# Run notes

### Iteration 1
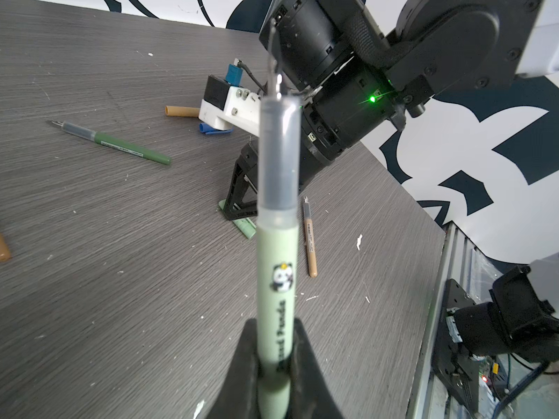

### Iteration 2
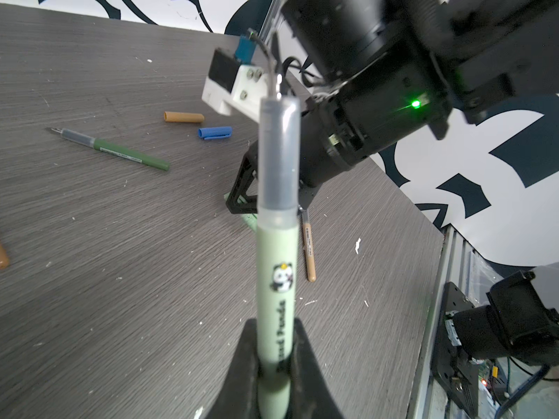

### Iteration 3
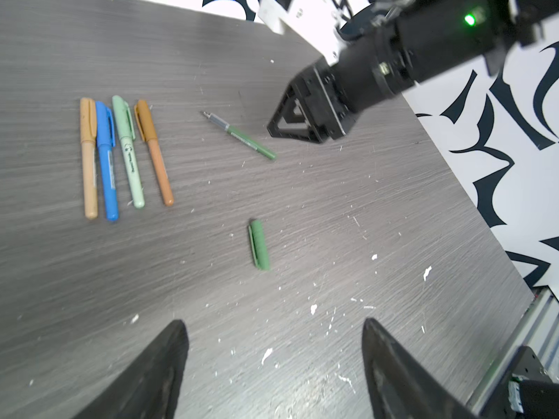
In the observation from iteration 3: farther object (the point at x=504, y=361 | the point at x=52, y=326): point at x=504, y=361
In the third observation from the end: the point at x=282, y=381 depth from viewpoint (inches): 2.6
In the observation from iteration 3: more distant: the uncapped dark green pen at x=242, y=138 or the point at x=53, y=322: uncapped dark green pen at x=242, y=138
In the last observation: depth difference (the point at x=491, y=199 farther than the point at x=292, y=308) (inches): 12.3
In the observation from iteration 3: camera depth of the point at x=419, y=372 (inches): 2.8
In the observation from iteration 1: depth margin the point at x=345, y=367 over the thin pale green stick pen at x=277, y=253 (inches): 8.6
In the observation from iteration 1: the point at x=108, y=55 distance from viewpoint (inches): 13.0
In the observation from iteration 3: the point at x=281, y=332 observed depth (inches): 10.6
